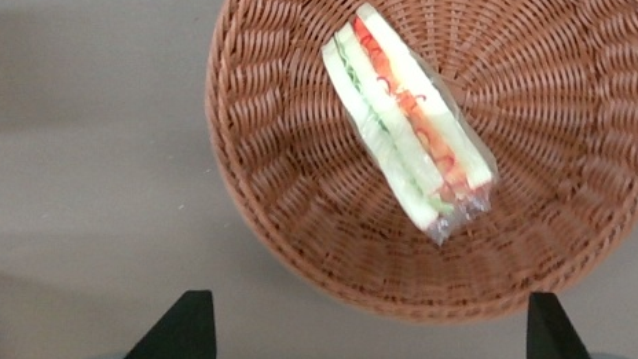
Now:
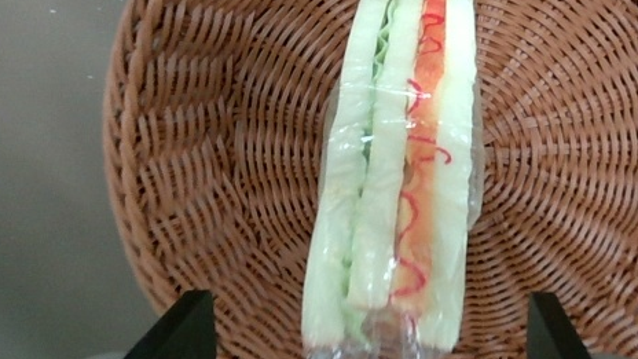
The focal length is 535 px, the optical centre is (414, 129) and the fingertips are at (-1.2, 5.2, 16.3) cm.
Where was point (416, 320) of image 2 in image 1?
[464, 179]
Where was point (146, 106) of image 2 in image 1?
[267, 206]
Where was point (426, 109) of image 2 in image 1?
[395, 83]
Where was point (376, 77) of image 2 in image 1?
[360, 91]
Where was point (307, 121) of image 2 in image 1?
[353, 148]
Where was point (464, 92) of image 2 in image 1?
[408, 61]
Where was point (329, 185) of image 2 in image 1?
[378, 156]
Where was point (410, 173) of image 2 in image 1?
[411, 119]
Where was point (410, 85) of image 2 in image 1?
[380, 80]
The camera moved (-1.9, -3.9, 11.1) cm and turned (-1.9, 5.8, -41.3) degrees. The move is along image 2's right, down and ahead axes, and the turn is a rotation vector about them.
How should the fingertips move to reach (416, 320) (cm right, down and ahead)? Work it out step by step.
In image 1: (464, 179)
Lens distortion: small
Without the rotation = (464, 179) rotated by (1.9, -5.8, 41.3) degrees = (375, 164)
Disparity in y = 164 - 320 = -156 px
Pixels from centre = 164 - 129 = 35 px
Depth = (focal length × move down - pixels from centre × move ahead) / disparity = (535 × (-3.9) - 35 × 11.1) / (-156) = (-2086.5 - 388.5) / (-156) = -2475 / (-156) = 15.9 cm
Right of the camera = (x - centre x) × depth / focal length = (416 - 414) × 15.9 / 535 = 0.1 cm
Down from the camera = (y - centre y) × depth / focal length = (320 - 129) × 15.9 / 535 = 5.7 cm
Offset = (right, down, depth) - fingertips = (0.1, 5.7, 15.9) - (-1.2, 5.2, 16.3) = (1.3, 0.5, -0.4) cm
Would closing now pinch that exact spot? yes
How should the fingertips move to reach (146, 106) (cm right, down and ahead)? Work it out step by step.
In image 1: (267, 206)
Lens distortion: small
Without the rotation = (267, 206) rotated by (1.9, -5.8, 41.3) degrees = (203, 53)
Disparity in x = 203 - 146 = 57 px
Pixels from centre = 203 - 414 = -211 px
Depth = (focal length × move right - pixels from centre × move ahead) / disparity = (535 × (-1.9) - (-211) × 11.1) / 57 = (-1016.5 - (-2342.1)) / 57 = 1325.6 / 57 = 23.3 cm
Right of the camera = (x - centre x) × depth / focal length = (146 - 414) × 23.3 / 535 = -11.7 cm
Down from the camera = (y - centre y) × depth / focal length = (106 - 129) × 23.3 / 535 = -1.0 cm
Offset = (right, down, depth) - fingertips = (-11.7, -1.0, 23.3) - (-1.2, 5.2, 16.3) = (-10.5, -6.2, 7.0) cm
Would closing now pinch that exact spot? no
